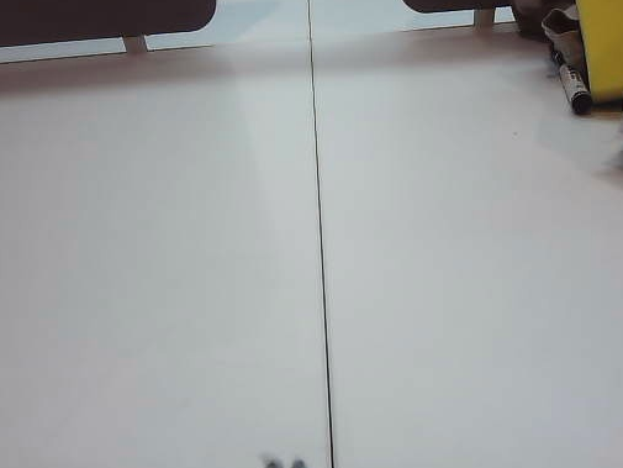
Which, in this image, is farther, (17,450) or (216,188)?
(216,188)

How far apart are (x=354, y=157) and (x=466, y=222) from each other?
0.12 meters

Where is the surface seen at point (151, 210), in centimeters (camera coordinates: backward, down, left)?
(-38.7, -1.6, 10.8)

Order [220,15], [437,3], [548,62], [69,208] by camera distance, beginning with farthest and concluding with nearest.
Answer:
[220,15] > [437,3] > [548,62] > [69,208]

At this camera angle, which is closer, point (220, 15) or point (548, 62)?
point (548, 62)

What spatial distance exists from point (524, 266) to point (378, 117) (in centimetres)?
21.5

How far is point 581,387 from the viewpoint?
0.777ft

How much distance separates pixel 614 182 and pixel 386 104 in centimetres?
20.6

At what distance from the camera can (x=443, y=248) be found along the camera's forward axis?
32.5cm

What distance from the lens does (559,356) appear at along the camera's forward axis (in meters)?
0.25

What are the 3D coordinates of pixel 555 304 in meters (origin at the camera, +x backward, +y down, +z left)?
(-0.279, 0.036, -0.124)

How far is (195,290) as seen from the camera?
314 millimetres

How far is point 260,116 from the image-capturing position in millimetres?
497

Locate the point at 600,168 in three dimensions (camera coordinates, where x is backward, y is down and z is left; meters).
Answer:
(-0.381, -0.045, -0.200)

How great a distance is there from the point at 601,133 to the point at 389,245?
0.700 ft

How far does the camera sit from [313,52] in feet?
2.05

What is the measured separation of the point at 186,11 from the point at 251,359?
1.583ft

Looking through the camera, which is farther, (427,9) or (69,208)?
(427,9)

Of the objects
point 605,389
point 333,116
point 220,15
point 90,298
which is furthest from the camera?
point 220,15

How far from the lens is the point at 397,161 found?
0.41 metres

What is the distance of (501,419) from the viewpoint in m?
0.23

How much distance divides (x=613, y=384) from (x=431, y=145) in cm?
23.8

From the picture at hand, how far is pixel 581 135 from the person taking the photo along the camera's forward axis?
0.42m
